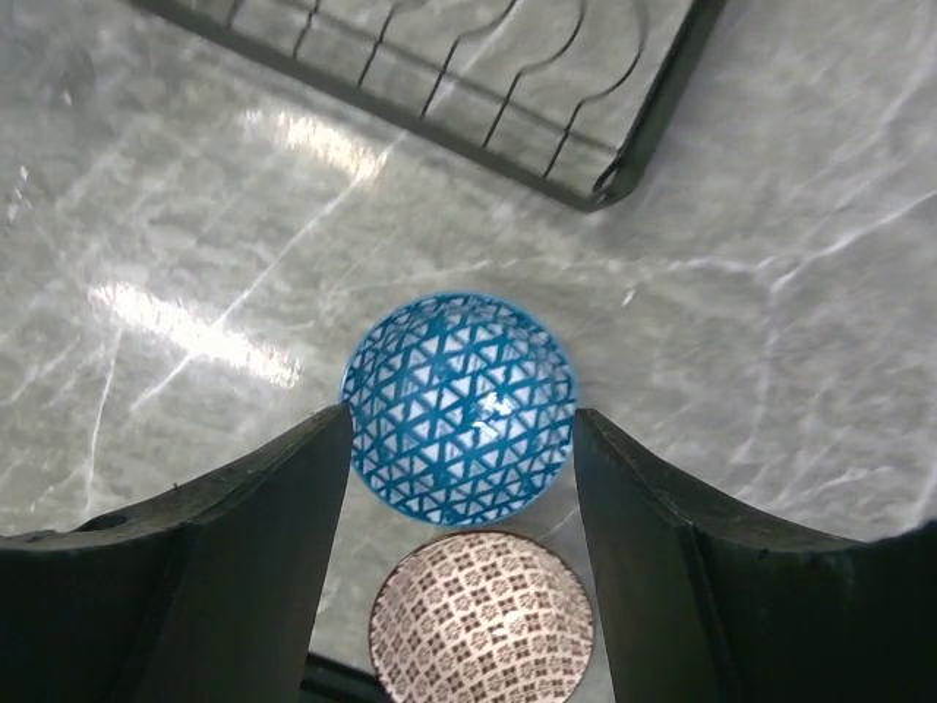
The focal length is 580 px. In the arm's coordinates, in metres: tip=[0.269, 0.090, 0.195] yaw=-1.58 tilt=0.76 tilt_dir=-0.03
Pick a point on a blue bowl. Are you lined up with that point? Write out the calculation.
Blue bowl: at (460, 387)
Going straight down, the gripper lands at: (467, 350)
Error right in the image ~ -0.003 m
Error up in the image ~ -0.019 m
Image right, in the arm's axes = (cos(yaw), sin(yaw)) = (cos(-1.58), sin(-1.58)) = (-0.009, -1.000)
Image up, in the arm's axes = (-sin(yaw), cos(yaw)) = (1.000, -0.009)
Move = error right * image right + error up * image up = -0.003 * (-0.009, -1.000) + (-0.019) * (1.000, -0.009) = (-0.019, 0.003) m
Goal = tip + move = (0.269, 0.090) + (-0.019, 0.003) = (0.250, 0.093) m
Distance to move = sqrt((-0.019)**2 + 0.003**2) = 0.019 m
Lined up (within 0.02 m)? 0.019 < 0.02, so yes
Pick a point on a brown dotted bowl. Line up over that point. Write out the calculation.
Brown dotted bowl: at (479, 618)
Going straight down, the gripper lands at: (467, 350)
Error right in the image ~ 0.006 m
Error up in the image ~ -0.142 m
Image right, in the arm's axes = (cos(yaw), sin(yaw)) = (cos(-1.58), sin(-1.58)) = (-0.009, -1.000)
Image up, in the arm's axes = (-sin(yaw), cos(yaw)) = (1.000, -0.009)
Move = error right * image right + error up * image up = 0.006 * (-0.009, -1.000) + (-0.142) * (1.000, -0.009) = (-0.142, -0.005) m
Goal = tip + move = (0.269, 0.090) + (-0.142, -0.005) = (0.127, 0.085) m
Distance to move = sqrt((-0.142)**2 + (-0.005)**2) = 0.142 m
Lined up to begin with (within 0.02 m)? 0.142 >= 0.02, so no
